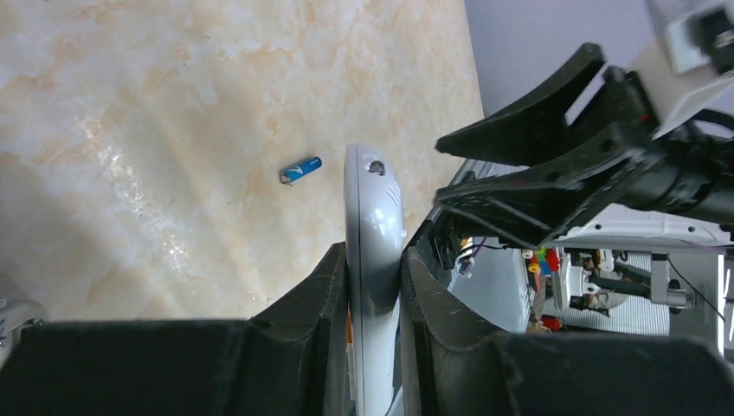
Check the photo: how much farther is the point at (584,215) than the point at (22,259) (inches)? Digits only.
Answer: 2.7
Work out how far the point at (309,269) is from the camera's viewpoint. I need it in inches. Digits only.
Answer: 12.7
What's the range from the camera to the point at (259,188) (inches)? Digits only.
Answer: 10.9
Which is farther out, the point at (689,25) or the point at (136,118)?
Answer: point at (136,118)
What is the true 3D distance from the point at (22,259) to the point at (259,188) (inches)? Digits only.
Answer: 5.4
Distance between the point at (689,25) and the point at (584,215) please
I need it in inches. Digits only.
Answer: 4.4
Where along the depth axis is the point at (423,139), counting from the camera (inches)? Digits only.
Answer: 20.0
